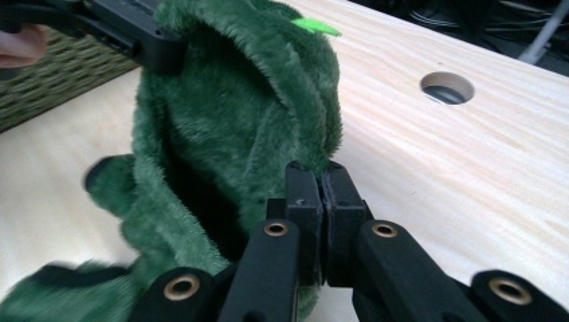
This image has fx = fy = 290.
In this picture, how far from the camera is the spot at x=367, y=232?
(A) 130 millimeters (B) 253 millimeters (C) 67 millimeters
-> (C)
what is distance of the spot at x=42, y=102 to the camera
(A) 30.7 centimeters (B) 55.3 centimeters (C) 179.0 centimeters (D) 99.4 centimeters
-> (A)
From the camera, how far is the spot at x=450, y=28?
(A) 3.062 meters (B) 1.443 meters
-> (B)
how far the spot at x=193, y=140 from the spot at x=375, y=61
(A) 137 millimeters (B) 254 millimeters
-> (B)
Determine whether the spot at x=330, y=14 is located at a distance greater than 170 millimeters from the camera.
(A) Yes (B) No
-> (A)
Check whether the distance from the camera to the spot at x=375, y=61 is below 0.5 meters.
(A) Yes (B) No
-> (A)
